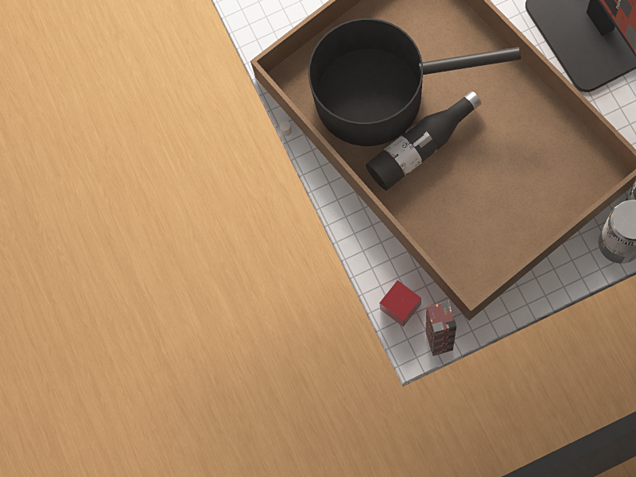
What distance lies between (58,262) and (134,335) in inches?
11.30

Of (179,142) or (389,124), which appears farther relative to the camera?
(179,142)

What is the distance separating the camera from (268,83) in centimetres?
216.2

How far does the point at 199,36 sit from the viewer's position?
10.821ft

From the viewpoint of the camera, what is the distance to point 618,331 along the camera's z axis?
9.775 ft

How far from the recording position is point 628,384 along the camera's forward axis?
2941 mm

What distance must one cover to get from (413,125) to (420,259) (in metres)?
0.26

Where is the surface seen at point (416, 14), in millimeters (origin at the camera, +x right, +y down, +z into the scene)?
(183, -416, 2246)

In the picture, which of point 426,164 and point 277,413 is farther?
point 277,413

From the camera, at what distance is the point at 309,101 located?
2213 millimetres

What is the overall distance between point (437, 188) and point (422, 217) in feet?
0.20

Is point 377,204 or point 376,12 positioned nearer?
point 377,204

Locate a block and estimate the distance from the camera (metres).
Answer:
(400,303), 2.044 metres

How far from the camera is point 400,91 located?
220.0 centimetres

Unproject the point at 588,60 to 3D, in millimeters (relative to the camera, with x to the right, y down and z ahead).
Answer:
(490, -323, 2186)

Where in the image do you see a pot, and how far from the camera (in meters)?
(377, 79), 2.210 meters

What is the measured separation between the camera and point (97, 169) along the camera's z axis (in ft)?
10.53

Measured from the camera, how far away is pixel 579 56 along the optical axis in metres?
2.19

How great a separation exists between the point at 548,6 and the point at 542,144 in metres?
0.27
